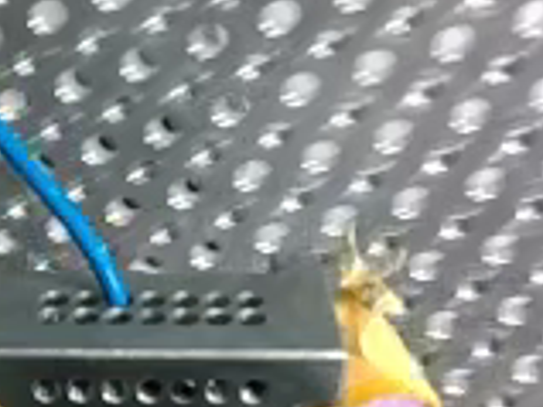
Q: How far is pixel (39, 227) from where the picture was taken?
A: 30.3 centimeters
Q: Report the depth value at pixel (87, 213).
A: 29.9 centimeters
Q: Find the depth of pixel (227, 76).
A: 27.9 centimeters
